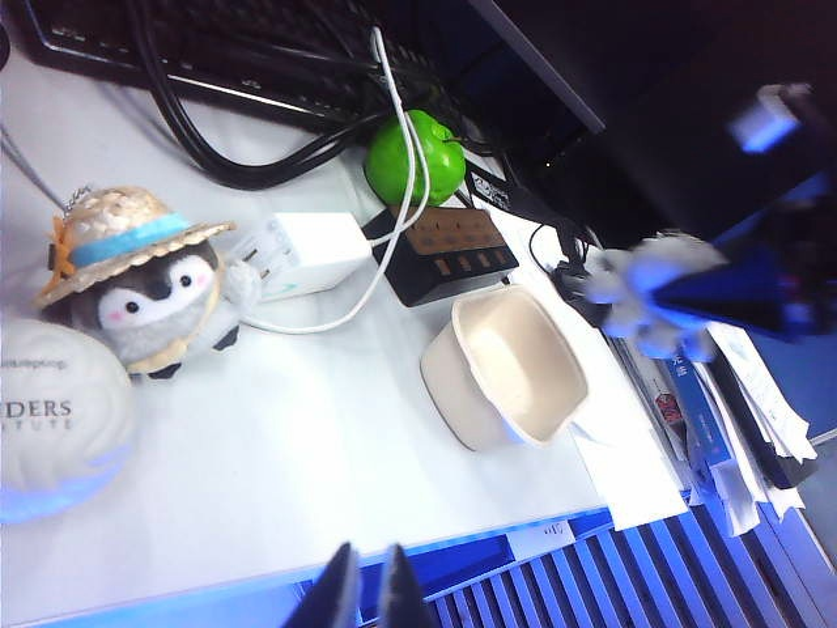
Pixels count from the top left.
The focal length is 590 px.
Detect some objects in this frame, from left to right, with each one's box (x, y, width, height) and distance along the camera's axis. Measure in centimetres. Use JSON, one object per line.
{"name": "white round ball", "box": [0, 319, 135, 203], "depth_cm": 16.3}
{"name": "black keyboard", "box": [10, 0, 448, 130], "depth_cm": 49.2}
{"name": "penguin plush toy", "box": [35, 187, 225, 191], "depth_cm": 20.4}
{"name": "white power adapter", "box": [230, 212, 141, 89], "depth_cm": 29.7}
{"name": "green apple", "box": [365, 110, 101, 95], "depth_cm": 47.1}
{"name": "beige plastic bowl", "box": [421, 285, 166, 165], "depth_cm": 50.2}
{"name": "white paper", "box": [506, 521, 69, 40], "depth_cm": 82.1}
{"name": "white paper", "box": [573, 428, 115, 102], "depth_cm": 57.7}
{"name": "blue book", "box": [666, 356, 66, 111], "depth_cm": 68.6}
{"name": "white paper", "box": [709, 323, 107, 139], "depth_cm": 73.0}

